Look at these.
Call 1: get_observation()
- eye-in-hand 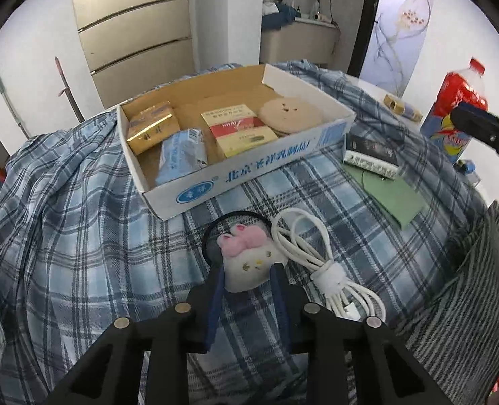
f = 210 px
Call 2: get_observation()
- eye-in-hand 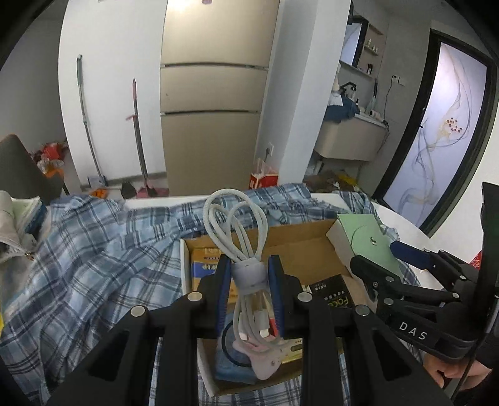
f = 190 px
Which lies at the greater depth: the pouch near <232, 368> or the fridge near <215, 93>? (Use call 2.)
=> the fridge
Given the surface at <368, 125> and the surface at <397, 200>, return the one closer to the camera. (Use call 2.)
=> the surface at <368, 125>
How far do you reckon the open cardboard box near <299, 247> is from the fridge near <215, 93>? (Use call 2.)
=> approximately 831 millimeters
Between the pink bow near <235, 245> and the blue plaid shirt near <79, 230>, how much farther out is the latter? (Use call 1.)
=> approximately 27 millimeters
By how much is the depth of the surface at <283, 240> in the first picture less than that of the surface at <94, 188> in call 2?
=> 1164 millimeters
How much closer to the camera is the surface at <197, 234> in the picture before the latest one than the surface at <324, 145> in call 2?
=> 1186 millimeters
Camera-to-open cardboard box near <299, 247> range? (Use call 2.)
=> approximately 288 millimeters
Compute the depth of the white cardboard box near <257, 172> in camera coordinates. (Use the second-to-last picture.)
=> approximately 184 millimeters
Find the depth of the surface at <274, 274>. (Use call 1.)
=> approximately 104 millimeters
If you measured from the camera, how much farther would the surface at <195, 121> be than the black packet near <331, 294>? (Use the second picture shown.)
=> approximately 662 millimeters
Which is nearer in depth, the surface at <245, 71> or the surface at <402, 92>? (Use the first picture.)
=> the surface at <245, 71>
